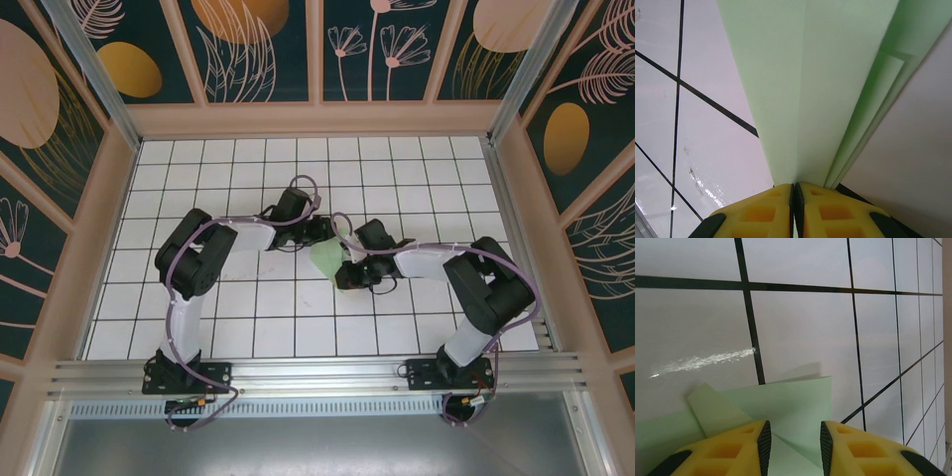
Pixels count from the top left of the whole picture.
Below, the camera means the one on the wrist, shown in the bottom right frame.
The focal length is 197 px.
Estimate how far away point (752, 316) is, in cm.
9.4
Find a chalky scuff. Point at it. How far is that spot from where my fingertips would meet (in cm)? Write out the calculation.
Where the fingertips would meet: pixel (795, 429), depth ≈ 9.4 cm
Chalky scuff: pixel (704, 361), depth ≈ 7.9 cm
Forward = object depth − fingertip depth = 7.9 − 9.4 = -1.5 cm
Right of the fingertips ≈ -3.7 cm
Down from the fingertips ≈ -3.3 cm
Total distance = √(forward² + right² + down²) = √((-1.5)² + (-3.7)² + (-3.3)²) = 5.2 cm
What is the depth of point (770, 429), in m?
0.10
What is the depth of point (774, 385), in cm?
10.4
